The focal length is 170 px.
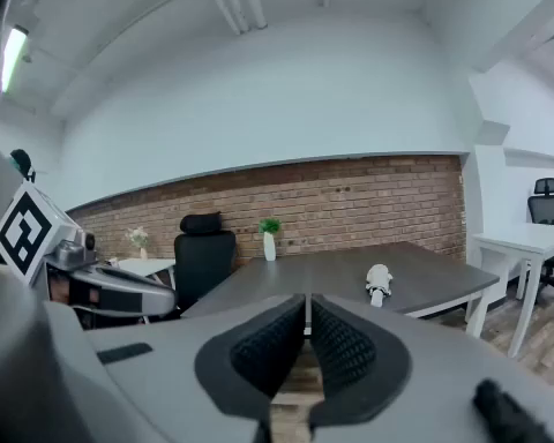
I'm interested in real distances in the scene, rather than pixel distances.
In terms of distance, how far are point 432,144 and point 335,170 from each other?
801 mm

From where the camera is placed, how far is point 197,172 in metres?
1.297

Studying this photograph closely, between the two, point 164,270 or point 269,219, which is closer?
point 269,219

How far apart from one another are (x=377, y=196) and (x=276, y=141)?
86.3 cm

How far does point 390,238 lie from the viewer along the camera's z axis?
1169 millimetres

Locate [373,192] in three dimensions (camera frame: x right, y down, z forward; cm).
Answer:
(72.3, -21.9, 117.3)

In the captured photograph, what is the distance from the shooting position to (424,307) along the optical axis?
406 mm

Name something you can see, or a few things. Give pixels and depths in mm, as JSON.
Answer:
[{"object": "umbrella", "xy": [376, 283], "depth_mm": 545}]

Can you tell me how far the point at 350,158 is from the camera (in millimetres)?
1189

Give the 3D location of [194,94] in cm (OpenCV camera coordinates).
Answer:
(-76.5, -109.0, 127.4)

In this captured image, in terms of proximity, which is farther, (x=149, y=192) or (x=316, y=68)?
(x=149, y=192)

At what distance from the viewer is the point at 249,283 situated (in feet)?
2.850

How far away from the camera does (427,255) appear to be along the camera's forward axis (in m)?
0.767

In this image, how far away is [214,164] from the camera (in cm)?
126.4

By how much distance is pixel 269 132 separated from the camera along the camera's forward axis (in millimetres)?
1162

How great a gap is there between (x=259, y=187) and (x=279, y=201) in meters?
0.197

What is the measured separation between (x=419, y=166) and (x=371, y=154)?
482 millimetres
